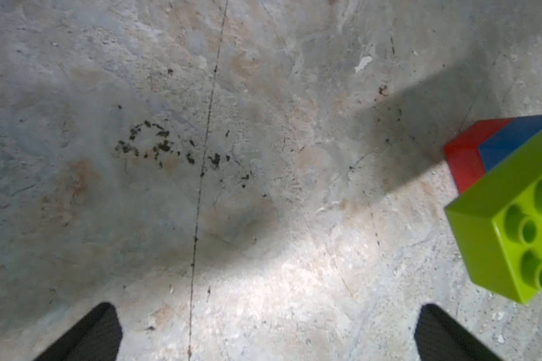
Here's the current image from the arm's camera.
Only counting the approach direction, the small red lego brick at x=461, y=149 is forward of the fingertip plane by 7.6 cm.
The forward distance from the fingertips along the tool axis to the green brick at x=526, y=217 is 1.7 cm.
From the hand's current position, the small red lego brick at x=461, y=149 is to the right.
